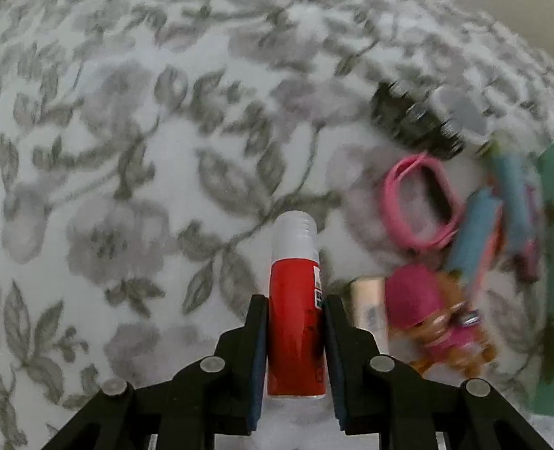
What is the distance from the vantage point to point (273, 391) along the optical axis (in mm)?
96

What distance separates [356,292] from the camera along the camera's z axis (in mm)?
153

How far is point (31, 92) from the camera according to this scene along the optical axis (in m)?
0.210

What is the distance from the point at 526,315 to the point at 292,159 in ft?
0.656

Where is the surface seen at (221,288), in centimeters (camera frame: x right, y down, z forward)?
(-3.0, 3.4, 16.6)

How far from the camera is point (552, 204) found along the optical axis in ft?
0.626

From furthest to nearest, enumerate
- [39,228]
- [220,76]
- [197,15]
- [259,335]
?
[197,15], [220,76], [39,228], [259,335]

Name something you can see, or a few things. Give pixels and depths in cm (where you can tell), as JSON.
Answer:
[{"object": "pink ring", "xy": [418, 204]}, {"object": "doll", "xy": [428, 317], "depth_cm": 13.6}]

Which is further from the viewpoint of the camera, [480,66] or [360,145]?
[480,66]

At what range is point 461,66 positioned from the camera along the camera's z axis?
24.7cm

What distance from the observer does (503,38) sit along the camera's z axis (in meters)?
0.290

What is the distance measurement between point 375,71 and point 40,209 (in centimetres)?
27.3

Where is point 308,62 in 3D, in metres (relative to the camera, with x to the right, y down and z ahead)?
(0.024, -0.129, 0.229)

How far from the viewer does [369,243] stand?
0.181 meters

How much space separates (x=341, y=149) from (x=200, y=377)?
0.554ft

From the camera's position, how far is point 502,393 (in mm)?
150

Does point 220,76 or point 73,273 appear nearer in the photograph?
point 73,273

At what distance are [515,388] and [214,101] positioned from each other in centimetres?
29.2
